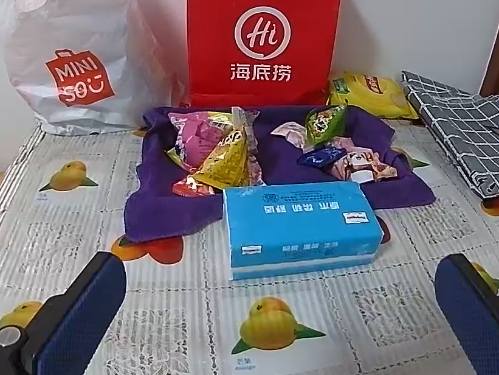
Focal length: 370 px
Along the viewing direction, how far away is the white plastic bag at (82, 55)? Its depth is about 46.0 cm.
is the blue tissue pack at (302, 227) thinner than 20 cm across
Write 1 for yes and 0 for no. 1
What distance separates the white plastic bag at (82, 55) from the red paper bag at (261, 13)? Close to 26.7 cm.
